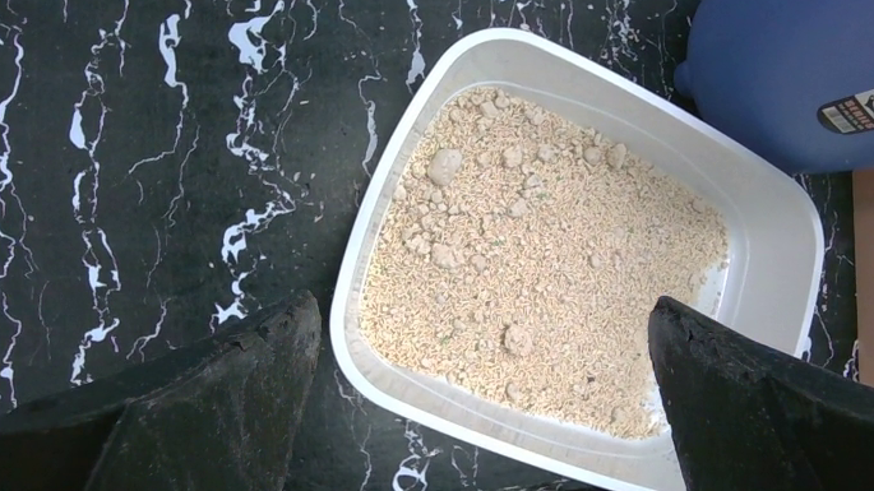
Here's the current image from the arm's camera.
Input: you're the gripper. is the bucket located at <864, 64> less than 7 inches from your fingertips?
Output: No
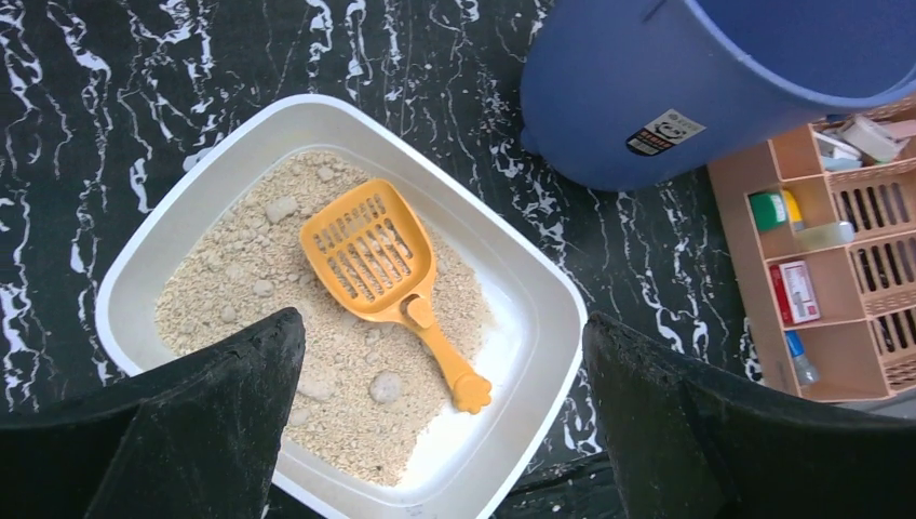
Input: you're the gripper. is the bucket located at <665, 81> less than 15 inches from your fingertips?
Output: Yes
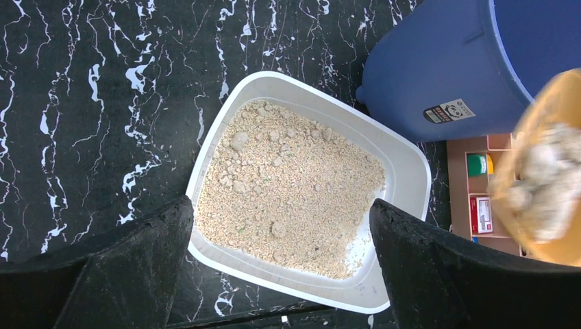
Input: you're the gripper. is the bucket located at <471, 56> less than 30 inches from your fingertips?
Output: Yes
